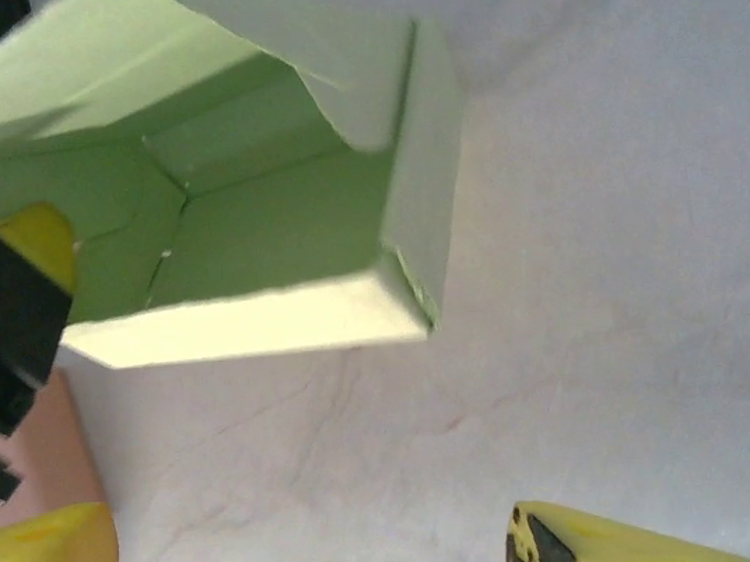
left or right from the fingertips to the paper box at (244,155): left
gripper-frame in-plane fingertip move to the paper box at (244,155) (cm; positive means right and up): (-3, 3)
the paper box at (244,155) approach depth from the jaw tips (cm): 19
